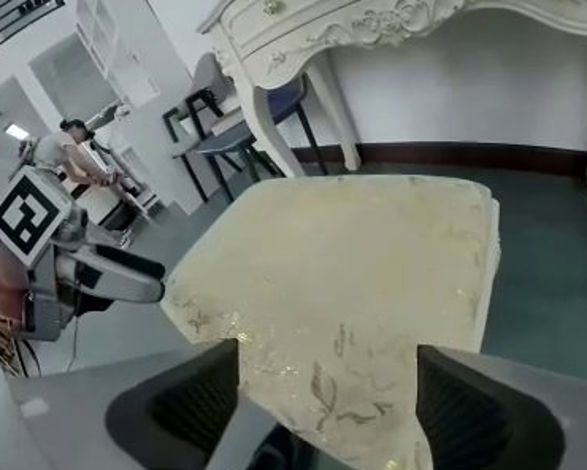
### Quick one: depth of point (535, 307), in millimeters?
408 millimeters

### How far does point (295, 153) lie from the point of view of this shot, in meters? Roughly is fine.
1.36 meters

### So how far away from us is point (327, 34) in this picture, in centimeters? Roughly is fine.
36 centimeters

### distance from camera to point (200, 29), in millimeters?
504 millimeters

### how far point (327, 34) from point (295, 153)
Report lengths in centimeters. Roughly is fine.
101 centimeters

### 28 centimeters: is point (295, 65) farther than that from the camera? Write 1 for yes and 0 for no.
1

